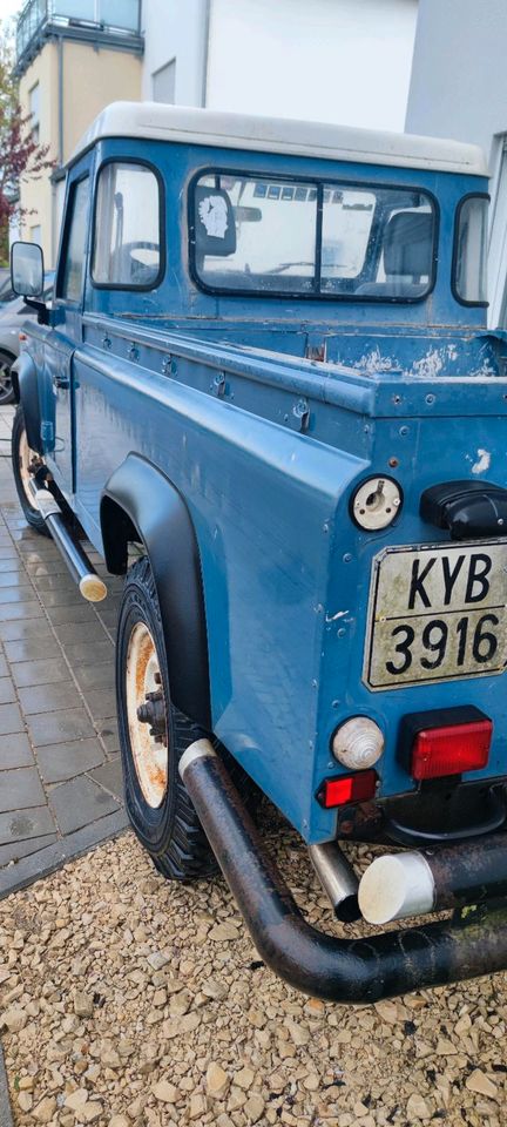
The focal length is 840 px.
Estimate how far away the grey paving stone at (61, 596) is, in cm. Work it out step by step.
Edge pixels: (39, 601), (82, 598)
Physical size ≈ 25.5 cm
Apparent size = √((82 − 39)² + (601 − 598)²) = 43 px
Distance = focal length × physical size ÷ apparent size = 840 × 25.5 ÷ 43 = 498.1 cm
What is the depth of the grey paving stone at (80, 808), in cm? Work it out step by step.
Edge pixels: (53, 814), (120, 783)
Physical size ≈ 26.8 cm
Apparent size = √((120 − 53)² + (814 − 783)²) = 74 px
Distance = focal length × physical size ÷ apparent size = 840 × 26.8 ÷ 74 = 304.2 cm
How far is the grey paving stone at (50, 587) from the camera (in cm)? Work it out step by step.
Edge pixels: (33, 587), (76, 587)
Physical size ≈ 26.9 cm
Apparent size = 76 − 33 = 43 px
Distance = focal length × physical size ÷ apparent size = 840 × 26.9 ÷ 43 = 525.5 cm
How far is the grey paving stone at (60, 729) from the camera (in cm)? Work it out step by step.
Edge pixels: (28, 732), (90, 721)
Physical size ≈ 26.8 cm
Apparent size = √((90 − 28)² + (732 − 721)²) = 63 px
Distance = focal length × physical size ÷ apparent size = 840 × 26.8 ÷ 63 = 357.3 cm
